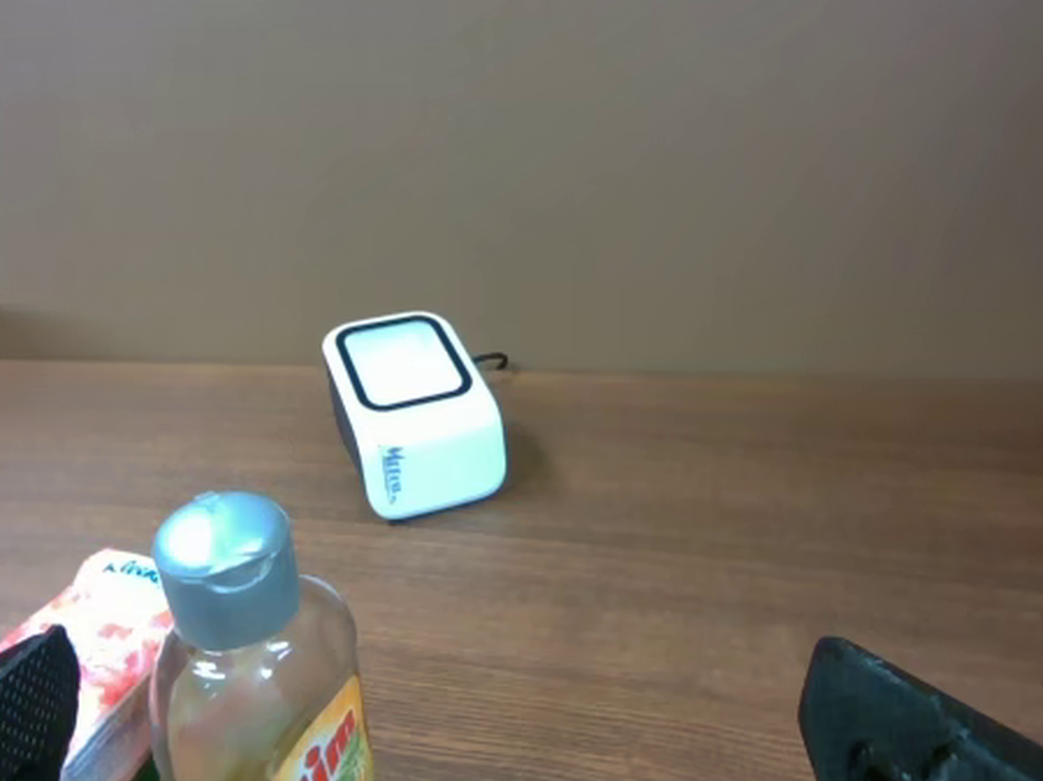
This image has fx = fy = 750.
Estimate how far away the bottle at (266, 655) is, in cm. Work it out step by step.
Real span ≈ 4.9 cm
Opposite edges: (156, 667), (355, 647)
Span in the image = sqrt((355 - 156)^2 + (667 - 647)^2) = 200 px
Depth = focal length * real span / span in the image = 750 * 4.9 / 200 = 18.4 cm
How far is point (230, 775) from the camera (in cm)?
17.8
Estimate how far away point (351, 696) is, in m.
0.199
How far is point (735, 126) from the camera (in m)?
0.523
